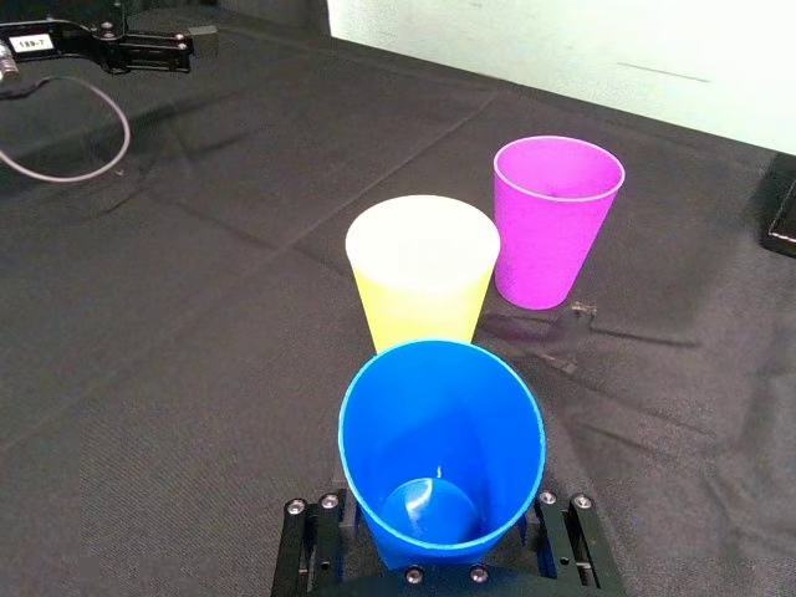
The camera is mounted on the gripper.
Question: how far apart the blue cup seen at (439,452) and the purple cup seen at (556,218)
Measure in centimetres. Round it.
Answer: 12 centimetres

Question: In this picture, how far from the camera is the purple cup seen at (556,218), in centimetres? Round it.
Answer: 23 centimetres

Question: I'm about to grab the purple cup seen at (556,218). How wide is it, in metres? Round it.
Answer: 0.06 metres

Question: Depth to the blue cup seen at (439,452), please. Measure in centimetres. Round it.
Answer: 19 centimetres

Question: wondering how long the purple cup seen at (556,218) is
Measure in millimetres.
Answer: 93 millimetres

